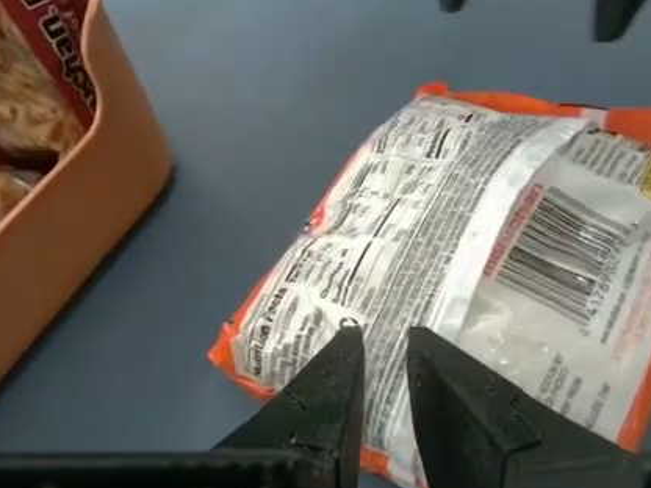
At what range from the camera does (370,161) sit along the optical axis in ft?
0.508

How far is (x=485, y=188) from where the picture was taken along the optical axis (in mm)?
129

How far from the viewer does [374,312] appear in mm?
123

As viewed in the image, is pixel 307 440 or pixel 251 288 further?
pixel 251 288

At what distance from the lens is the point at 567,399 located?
0.103m

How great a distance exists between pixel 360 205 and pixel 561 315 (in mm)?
61

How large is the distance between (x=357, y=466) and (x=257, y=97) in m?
0.199

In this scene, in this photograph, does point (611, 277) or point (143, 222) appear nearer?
point (611, 277)

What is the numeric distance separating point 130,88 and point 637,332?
18.0cm

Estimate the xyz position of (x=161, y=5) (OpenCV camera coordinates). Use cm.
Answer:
(-10.1, -14.7, 31.8)

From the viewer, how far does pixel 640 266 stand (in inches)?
4.60

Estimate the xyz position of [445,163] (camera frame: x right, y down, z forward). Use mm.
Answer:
(33, -22, 140)

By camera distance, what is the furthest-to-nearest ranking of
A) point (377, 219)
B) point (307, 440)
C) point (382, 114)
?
point (382, 114), point (377, 219), point (307, 440)

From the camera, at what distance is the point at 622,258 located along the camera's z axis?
118mm

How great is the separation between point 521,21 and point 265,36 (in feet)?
0.419

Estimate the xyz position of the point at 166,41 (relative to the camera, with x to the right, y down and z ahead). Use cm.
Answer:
(-9.0, -11.6, 29.4)

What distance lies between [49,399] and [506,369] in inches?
6.38

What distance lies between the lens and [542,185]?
5.01 inches

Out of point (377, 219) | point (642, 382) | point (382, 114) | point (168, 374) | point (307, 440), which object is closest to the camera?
point (307, 440)

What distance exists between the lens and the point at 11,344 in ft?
0.604

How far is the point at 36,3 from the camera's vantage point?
0.561ft

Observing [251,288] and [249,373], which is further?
[251,288]
